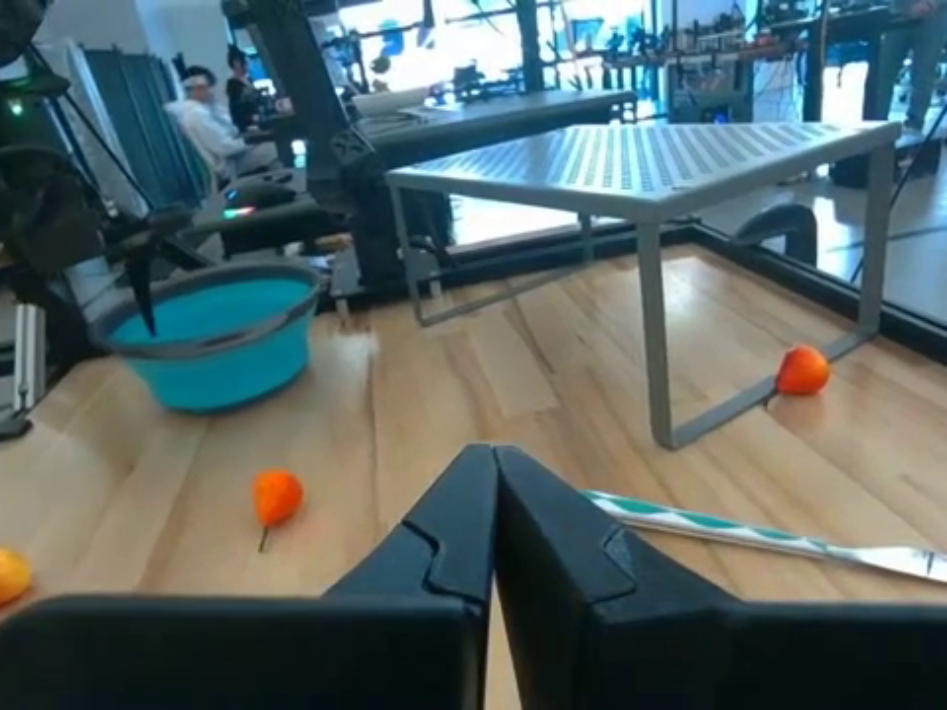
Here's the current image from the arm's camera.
Looking at the wrist feed, should the fingers be moved up or down to point at the small orange toy fruit near [0, 574]? -> down
from the fingertips, is the small orange pear-shaped fruit near [803, 375] under 87 cm away
True or false? -> True
If the end effector travels 39 cm straight along where it's pointed, does it stop short of the small orange toy fruit near [0, 574]? True or false? -> False
Identify whether the small orange toy fruit near [0, 574] is left or right of the gripper in the image. -> left
